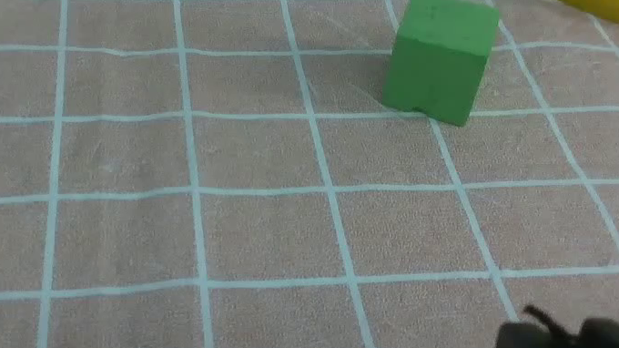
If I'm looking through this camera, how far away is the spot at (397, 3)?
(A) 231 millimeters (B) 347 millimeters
B
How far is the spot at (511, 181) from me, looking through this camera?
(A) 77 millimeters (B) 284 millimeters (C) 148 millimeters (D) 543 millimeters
B
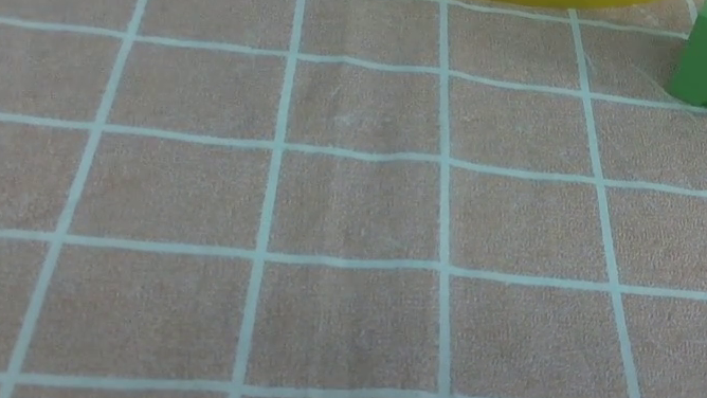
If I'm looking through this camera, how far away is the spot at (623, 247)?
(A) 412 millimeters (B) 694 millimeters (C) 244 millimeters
C
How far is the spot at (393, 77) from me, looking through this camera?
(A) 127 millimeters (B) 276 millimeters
B
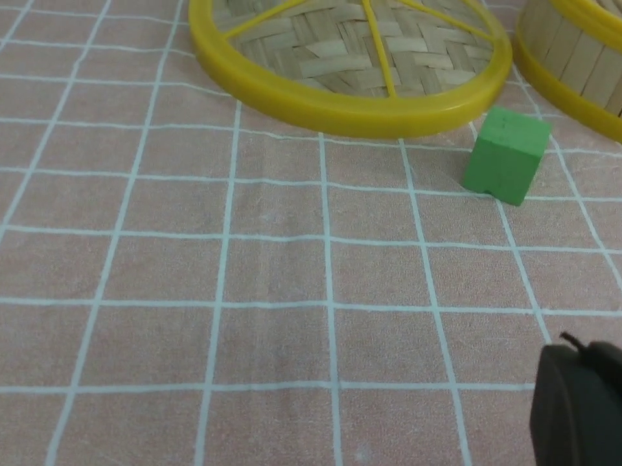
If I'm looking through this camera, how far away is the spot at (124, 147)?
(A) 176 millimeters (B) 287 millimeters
B
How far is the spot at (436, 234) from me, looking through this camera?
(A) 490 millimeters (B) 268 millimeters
B
